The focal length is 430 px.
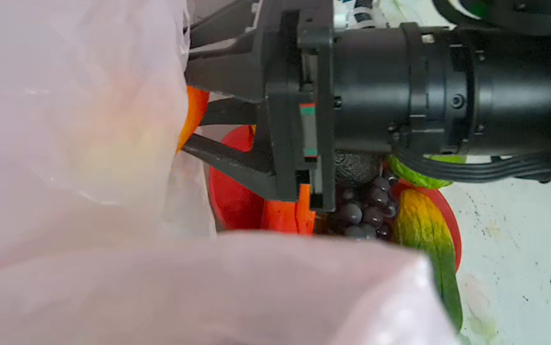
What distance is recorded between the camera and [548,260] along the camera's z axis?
584 millimetres

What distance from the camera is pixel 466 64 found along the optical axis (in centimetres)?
17.4

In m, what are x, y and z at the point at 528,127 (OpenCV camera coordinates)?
(0.101, -0.018, 0.175)

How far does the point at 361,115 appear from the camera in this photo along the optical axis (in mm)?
179

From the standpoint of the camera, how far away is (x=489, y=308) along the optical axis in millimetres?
501

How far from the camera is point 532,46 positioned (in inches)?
6.76

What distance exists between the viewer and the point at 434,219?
41.5 centimetres

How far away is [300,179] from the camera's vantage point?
19.4 cm

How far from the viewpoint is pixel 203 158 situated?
200mm

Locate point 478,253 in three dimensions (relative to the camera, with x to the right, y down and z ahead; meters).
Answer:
(0.232, 0.083, 0.520)

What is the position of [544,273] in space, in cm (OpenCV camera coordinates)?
(33.6, 11.4, 57.3)

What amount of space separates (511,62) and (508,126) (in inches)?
0.94

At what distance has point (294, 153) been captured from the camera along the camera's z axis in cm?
18.2
